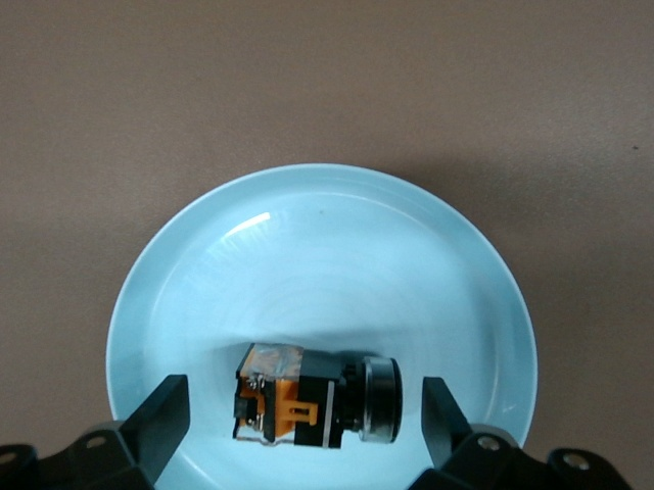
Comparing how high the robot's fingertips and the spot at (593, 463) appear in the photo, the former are higher.
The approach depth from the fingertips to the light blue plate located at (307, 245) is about 1.7 centimetres.
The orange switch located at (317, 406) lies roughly 1.1 centimetres from the fingertips.
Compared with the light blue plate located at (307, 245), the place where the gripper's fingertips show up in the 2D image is lower.
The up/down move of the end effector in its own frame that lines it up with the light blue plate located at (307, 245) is 6.3 centimetres up.
